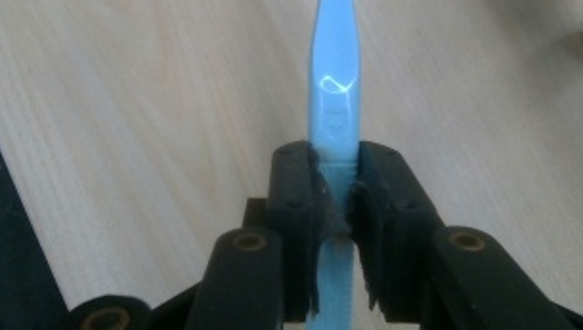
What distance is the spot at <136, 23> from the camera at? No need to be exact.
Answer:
152 millimetres.
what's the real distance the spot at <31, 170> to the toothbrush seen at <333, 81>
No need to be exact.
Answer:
120 millimetres.
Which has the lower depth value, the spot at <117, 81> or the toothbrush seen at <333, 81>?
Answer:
The toothbrush seen at <333, 81>.
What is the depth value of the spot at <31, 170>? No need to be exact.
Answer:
150 millimetres.
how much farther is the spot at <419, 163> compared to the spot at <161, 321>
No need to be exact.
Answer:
87 millimetres.
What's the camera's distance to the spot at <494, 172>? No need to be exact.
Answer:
151 millimetres.
